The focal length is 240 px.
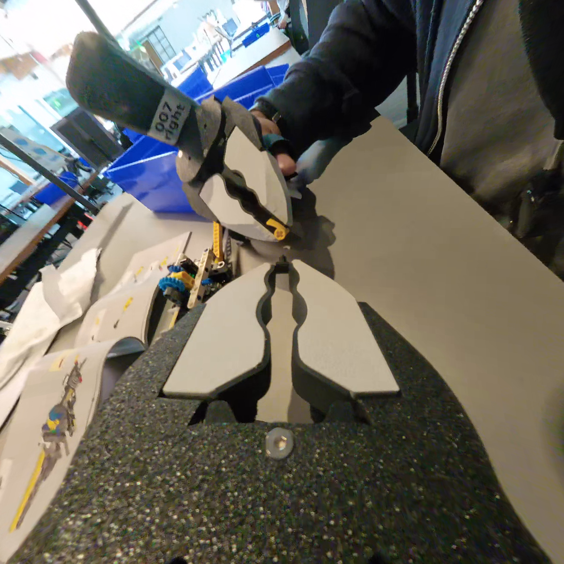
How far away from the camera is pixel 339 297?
9.8 cm

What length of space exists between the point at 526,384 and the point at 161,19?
21.504 feet

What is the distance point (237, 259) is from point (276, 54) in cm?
172.7

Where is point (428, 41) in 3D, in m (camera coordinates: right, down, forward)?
(0.118, -0.193, 0.190)

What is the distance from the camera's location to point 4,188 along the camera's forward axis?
4.974m

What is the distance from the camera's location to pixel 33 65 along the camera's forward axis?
428.5 cm

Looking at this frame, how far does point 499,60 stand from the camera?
139 millimetres

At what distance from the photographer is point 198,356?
2.87 inches

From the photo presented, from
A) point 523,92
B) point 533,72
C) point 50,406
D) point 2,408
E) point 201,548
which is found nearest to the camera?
point 201,548

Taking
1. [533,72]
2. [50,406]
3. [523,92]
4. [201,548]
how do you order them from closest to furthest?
[201,548] < [533,72] < [523,92] < [50,406]

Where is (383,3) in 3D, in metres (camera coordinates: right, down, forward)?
(0.110, -0.301, 0.256)

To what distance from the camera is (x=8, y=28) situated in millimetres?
3870

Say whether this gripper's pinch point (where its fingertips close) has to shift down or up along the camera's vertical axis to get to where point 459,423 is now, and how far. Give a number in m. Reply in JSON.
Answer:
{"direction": "down", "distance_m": 0.043}

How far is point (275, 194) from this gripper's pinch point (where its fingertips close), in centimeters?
5.5

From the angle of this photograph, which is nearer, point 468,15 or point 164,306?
point 468,15

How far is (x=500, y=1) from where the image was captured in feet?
0.416

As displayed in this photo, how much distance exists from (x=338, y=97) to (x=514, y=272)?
0.921 feet

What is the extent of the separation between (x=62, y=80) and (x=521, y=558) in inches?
290.49

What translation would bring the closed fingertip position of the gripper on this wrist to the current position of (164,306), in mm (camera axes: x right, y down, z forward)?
(-143, 40, 146)

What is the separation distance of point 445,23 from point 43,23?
687.6cm

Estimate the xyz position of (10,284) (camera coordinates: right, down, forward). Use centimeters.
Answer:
(-154.9, 1.3, 134.9)

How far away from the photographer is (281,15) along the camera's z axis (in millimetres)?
2174

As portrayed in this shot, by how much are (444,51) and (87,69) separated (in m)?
0.248

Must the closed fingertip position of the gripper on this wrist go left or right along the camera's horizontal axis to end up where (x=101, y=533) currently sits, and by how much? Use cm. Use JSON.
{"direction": "left", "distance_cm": 2.9}

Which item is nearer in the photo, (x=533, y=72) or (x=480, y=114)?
(x=533, y=72)

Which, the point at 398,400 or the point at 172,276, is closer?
the point at 398,400

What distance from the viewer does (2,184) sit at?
4.957 m
